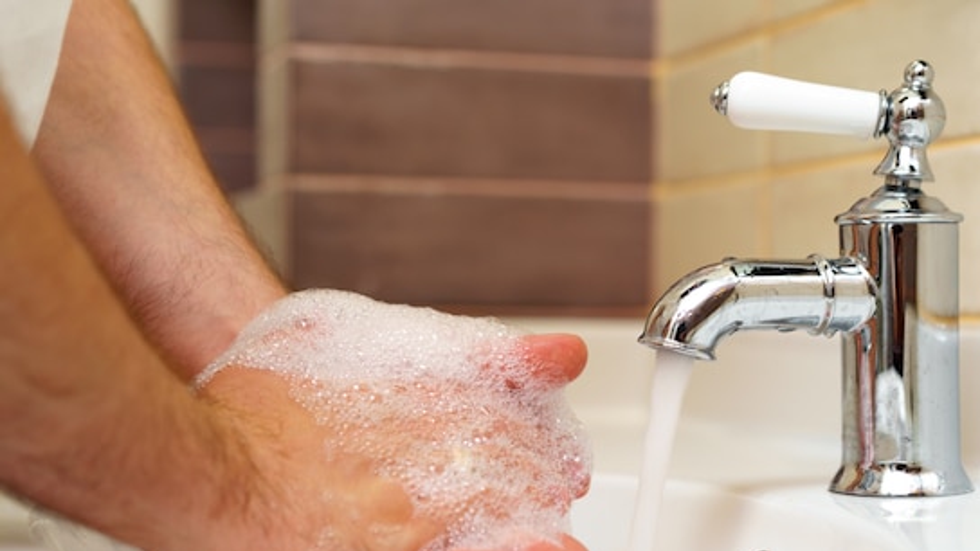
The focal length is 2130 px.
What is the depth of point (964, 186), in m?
0.864
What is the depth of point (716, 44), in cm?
111.4
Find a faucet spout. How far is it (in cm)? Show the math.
Pixel: (759, 303)
Edge pixels: (647, 319), (871, 285)
Span in pixels = √((871 − 647)² + (319 − 285)²) = 227 px
True span ≈ 7.9 cm
Depth = focal length × true span ÷ span in pixels = 2130 × 7.9 ÷ 227 = 74.1 cm
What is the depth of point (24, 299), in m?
0.571
